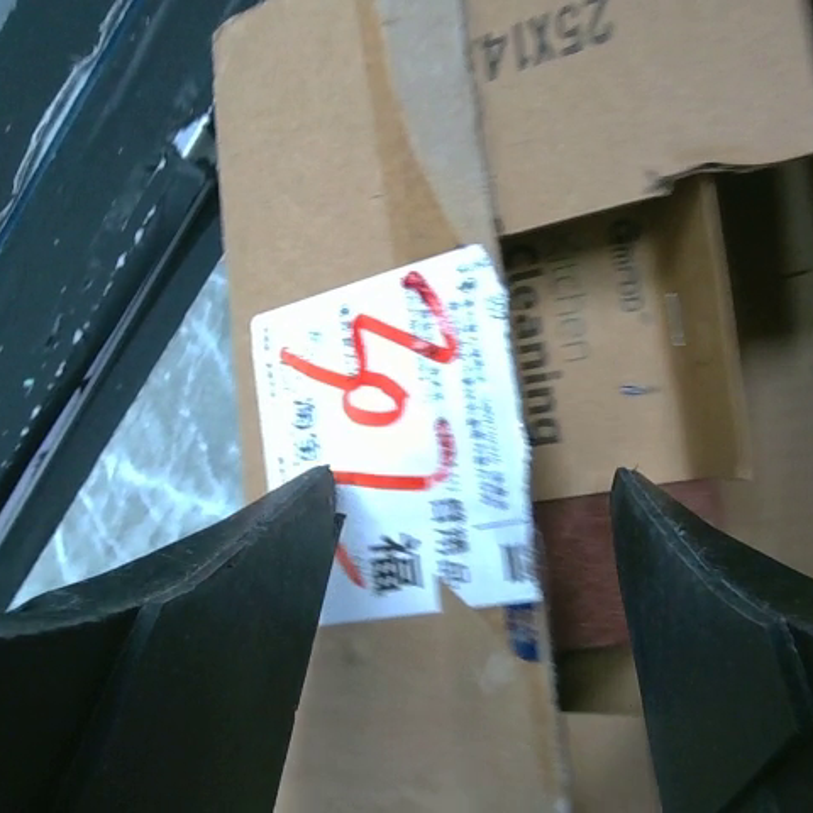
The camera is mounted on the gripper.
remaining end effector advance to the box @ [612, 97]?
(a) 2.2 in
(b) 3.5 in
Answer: a
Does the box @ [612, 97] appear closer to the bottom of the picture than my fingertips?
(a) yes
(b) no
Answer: b
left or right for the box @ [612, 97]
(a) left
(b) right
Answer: b
